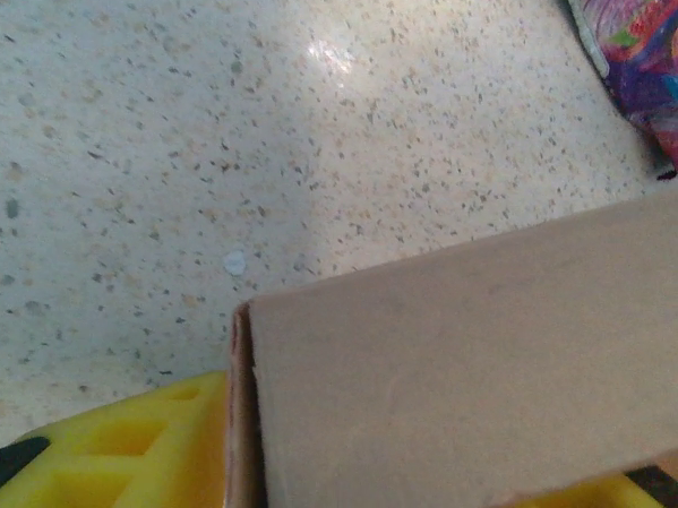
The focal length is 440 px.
Compared with the purple snack packet at (624, 5), the jaws are further to the left in the image.
The box at (367, 389) sits, compared with the purple snack packet at (624, 5), to the left in the photo.
The depth of the box at (367, 389) relative to the purple snack packet at (624, 5), from the camera's perspective: closer.
Vertical direction in the photo, the box at (367, 389) to the purple snack packet at (624, 5): up.
